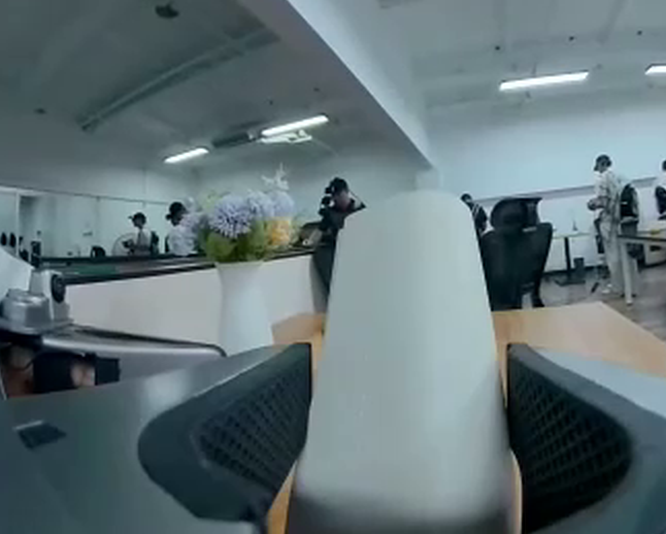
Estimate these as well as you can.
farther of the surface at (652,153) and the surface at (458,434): The surface at (652,153)
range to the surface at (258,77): 3.84 meters
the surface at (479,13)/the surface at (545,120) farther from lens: The surface at (545,120)
